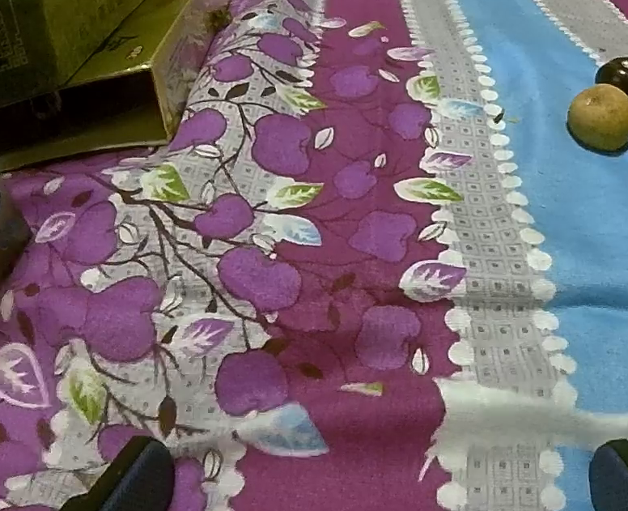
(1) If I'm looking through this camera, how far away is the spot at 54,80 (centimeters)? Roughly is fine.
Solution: around 14 centimeters
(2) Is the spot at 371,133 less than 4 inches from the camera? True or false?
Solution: false
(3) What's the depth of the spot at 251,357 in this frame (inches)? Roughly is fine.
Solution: around 4 inches
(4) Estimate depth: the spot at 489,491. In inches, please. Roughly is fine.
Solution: around 3 inches
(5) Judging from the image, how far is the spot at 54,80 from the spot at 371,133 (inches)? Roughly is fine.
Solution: around 4 inches
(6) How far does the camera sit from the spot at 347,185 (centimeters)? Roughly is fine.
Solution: around 15 centimeters
